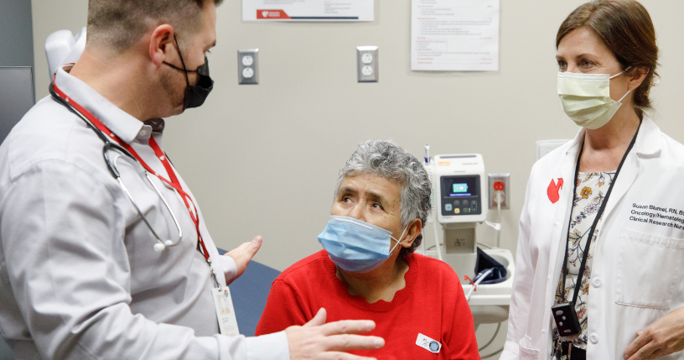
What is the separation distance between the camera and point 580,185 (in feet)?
5.20

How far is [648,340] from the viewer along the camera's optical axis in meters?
1.39

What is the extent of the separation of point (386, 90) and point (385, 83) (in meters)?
0.03

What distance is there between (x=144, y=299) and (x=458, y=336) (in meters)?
0.78

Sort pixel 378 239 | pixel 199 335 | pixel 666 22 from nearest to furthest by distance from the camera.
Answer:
pixel 199 335 → pixel 378 239 → pixel 666 22

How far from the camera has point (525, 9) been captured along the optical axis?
2731mm

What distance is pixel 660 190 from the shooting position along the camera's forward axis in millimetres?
1455

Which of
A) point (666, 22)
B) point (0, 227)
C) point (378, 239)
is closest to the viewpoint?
point (0, 227)

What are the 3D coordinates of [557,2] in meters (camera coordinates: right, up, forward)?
(0.92, 0.75, 2.72)

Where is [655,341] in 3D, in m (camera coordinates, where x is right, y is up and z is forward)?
(0.68, -0.35, 1.38)

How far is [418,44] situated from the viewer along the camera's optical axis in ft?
9.05

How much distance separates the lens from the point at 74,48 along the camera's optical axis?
1.94 meters

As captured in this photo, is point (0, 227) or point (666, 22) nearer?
point (0, 227)

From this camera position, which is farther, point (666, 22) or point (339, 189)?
point (666, 22)

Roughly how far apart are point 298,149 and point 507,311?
1.18 metres

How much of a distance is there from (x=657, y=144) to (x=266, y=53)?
5.72ft

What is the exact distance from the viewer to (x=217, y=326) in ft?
3.66

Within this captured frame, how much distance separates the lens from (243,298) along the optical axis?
244cm

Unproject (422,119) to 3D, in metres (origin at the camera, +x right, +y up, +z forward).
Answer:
(0.35, 0.26, 2.80)

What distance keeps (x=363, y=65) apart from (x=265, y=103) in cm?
46

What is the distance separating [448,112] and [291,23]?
786mm

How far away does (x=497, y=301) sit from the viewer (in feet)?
6.93

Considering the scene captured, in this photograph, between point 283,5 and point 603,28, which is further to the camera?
point 283,5
